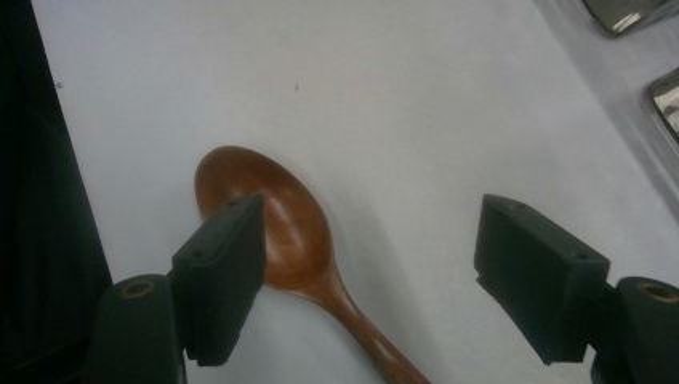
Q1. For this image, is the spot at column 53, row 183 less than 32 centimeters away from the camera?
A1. yes

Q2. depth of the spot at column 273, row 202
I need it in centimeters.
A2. 13.5 centimeters

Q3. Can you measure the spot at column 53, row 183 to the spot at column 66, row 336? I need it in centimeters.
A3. 7.8 centimeters

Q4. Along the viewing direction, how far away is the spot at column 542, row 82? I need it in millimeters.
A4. 175 millimeters

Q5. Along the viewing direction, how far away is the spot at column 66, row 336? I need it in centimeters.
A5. 16.9 centimeters

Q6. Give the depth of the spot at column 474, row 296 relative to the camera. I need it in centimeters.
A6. 15.0 centimeters

